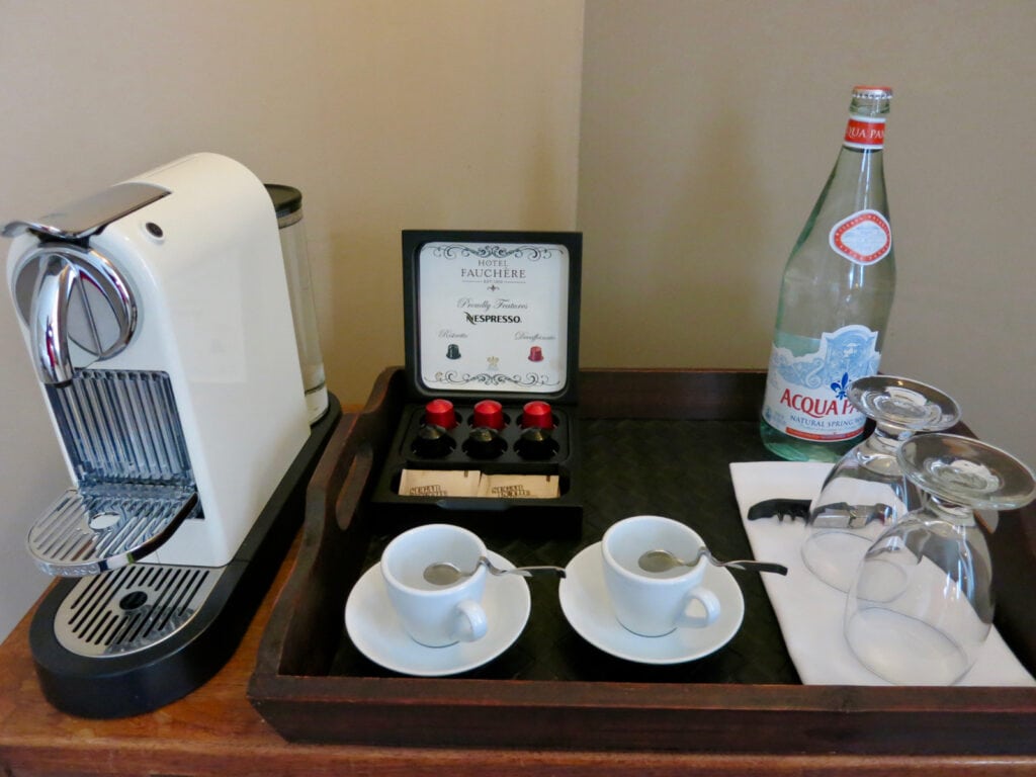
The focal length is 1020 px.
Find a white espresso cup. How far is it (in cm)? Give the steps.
Pixel: (656, 588)
Edges: (620, 520), (687, 627)
Apparent size = √((687 - 620)² + (627 - 520)²) = 126 px
Real size ≈ 7.5 cm
Distance from the camera = focal length · real size / apparent size = 1020 · 7.5 / 126 = 60.7 cm
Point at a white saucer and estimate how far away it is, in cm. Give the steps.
Pixel: (636, 646)
Edges: (562, 601), (736, 632)
Apparent size = √((736 - 562)² + (632 - 601)²) = 177 px
Real size ≈ 11.0 cm
Distance from the camera = focal length · real size / apparent size = 1020 · 11.0 / 177 = 63.4 cm
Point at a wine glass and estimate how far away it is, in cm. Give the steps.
Pixel: (870, 475)
Edges: (821, 578), (916, 381)
Apparent size = √((916 - 821)² + (578 - 381)²) = 219 px
Real size ≈ 15.1 cm
Distance from the camera = focal length · real size / apparent size = 1020 · 15.1 / 219 = 70.3 cm
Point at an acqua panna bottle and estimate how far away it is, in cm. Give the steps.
Pixel: (835, 297)
Edges: (801, 459), (875, 89)
Apparent size = √((875 - 801)² + (459 - 89)²) = 377 px
Real size ≈ 29.4 cm
Distance from the camera = focal length · real size / apparent size = 1020 · 29.4 / 377 = 79.5 cm
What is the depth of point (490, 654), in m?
0.611
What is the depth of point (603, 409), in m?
0.889
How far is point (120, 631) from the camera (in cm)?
61.3
